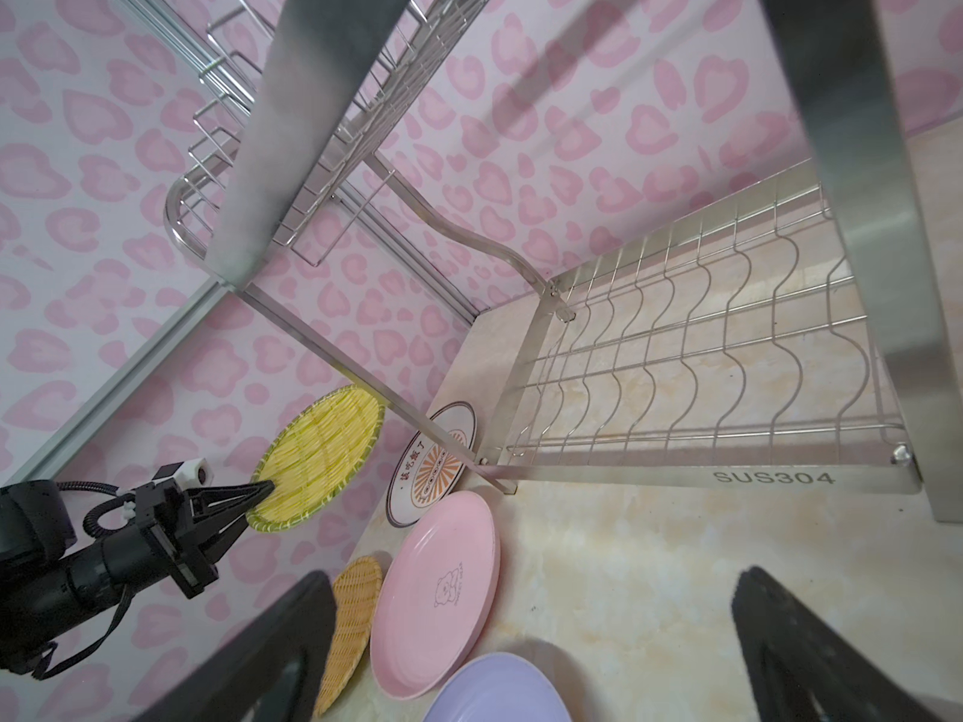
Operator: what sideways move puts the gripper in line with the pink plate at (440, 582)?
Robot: I'd say 10.4 cm left.
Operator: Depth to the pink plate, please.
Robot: The camera is 48.0 cm from the pink plate.
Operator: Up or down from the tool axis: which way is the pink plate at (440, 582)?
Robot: Shift down.
